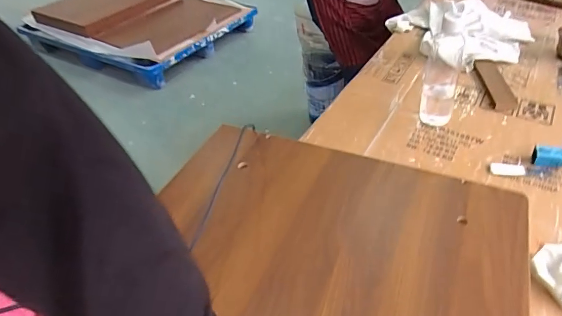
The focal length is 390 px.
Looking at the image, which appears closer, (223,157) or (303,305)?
(303,305)

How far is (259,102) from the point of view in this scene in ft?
7.522

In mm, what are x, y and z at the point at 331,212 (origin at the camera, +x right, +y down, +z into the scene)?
(70, 75, 518)

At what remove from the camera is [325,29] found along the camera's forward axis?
1.465 meters

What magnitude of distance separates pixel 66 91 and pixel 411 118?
1.901 feet

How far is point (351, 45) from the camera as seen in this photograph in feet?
4.691

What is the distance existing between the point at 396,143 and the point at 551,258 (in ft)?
0.957

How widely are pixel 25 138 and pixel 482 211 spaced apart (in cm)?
49.8

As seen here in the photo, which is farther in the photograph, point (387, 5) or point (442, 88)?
point (387, 5)

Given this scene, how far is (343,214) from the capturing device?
509 mm

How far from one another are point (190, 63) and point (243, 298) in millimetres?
2132

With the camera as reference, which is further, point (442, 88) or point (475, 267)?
point (442, 88)

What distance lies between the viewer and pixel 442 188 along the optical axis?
52.5 centimetres

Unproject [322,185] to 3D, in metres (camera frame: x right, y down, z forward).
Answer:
(0.062, 0.041, 0.555)

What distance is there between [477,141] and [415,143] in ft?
0.341

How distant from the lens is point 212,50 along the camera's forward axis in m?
2.455

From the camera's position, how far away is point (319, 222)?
0.509m

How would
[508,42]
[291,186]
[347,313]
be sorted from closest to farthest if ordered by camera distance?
[347,313], [291,186], [508,42]

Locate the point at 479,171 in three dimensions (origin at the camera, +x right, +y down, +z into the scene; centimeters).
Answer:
(30.9, 2.1, 56.4)

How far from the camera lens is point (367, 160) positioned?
59.2 cm

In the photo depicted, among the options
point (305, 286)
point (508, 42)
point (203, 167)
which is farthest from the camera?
point (508, 42)

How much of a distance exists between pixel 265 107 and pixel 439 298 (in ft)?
6.328

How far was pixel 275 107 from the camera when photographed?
226.2cm
